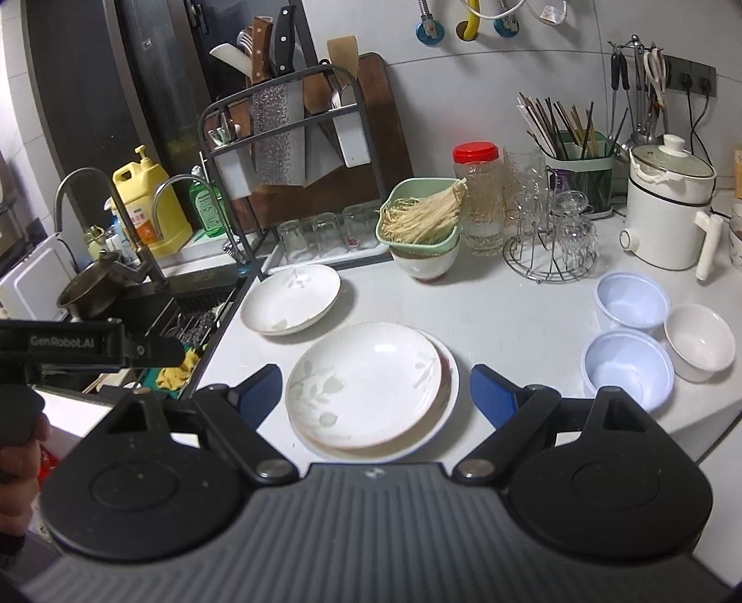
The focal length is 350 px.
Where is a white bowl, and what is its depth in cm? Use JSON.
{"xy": [624, 359], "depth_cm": 33.4}
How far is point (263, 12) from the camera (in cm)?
61.2
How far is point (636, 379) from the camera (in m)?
0.316
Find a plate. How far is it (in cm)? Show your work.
Pixel: (297, 296)
Edges: (243, 322), (340, 279)
Size in the image = √((340 − 243)² + (322 − 279)²) = 106 px
Actual size ≈ 18.3 cm
Depth = focal length × actual size ÷ size in the image = 350 × 18.3 ÷ 106 = 60.4 cm
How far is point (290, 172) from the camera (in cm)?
56.4
